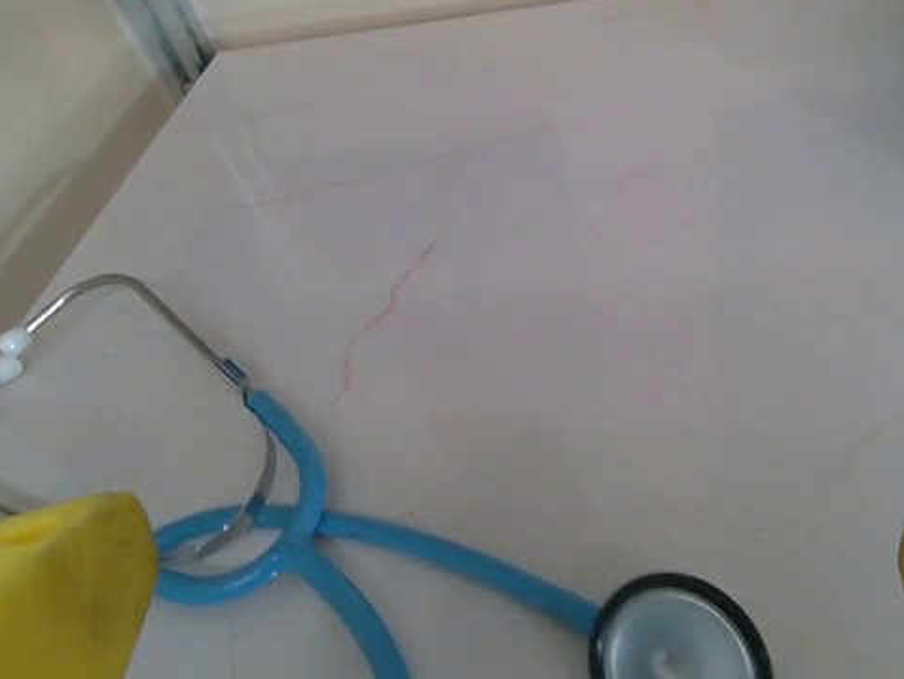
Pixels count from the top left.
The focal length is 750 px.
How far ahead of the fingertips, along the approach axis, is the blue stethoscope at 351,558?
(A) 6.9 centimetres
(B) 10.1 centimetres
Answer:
B
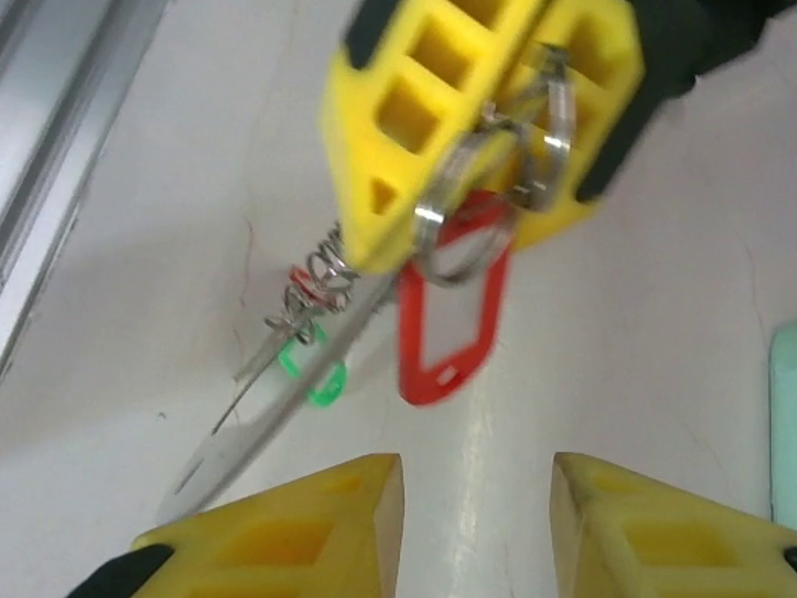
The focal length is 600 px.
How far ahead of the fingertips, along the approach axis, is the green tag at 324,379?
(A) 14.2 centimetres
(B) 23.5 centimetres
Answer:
A
